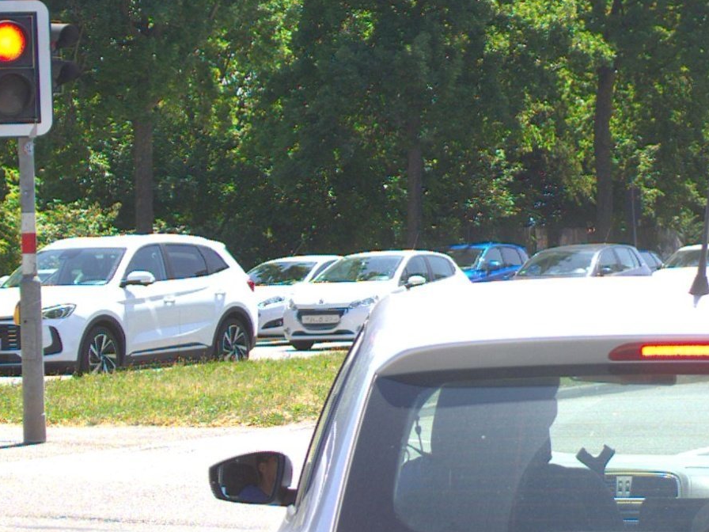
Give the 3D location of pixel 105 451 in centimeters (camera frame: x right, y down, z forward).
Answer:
(-175, 129, 1910)

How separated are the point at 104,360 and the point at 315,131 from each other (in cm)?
2704

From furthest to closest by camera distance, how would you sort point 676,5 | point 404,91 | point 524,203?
point 524,203 > point 676,5 > point 404,91

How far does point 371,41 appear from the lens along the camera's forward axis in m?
53.5

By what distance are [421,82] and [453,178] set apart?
15.0m

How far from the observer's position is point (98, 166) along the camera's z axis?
4825cm

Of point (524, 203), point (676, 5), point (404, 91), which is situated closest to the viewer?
point (404, 91)

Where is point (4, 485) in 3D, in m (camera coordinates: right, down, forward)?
(-2.16, 1.35, 16.77)

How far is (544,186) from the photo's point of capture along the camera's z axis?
78574mm

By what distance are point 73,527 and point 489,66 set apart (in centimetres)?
4237

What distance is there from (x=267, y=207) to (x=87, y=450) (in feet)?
138

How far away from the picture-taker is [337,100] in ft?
172

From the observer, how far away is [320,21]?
46830 mm

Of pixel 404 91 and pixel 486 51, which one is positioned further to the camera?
pixel 486 51

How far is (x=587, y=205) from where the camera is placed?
261ft

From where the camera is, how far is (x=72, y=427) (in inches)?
864

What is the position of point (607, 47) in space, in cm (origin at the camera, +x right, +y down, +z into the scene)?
(523, -448, 5595)

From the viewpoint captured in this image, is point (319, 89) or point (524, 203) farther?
point (524, 203)

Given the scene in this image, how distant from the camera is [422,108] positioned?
54.1 meters

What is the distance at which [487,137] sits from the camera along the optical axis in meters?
68.1

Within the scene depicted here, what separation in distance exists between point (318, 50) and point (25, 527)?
141ft

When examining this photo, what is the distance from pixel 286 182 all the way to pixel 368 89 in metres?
8.97
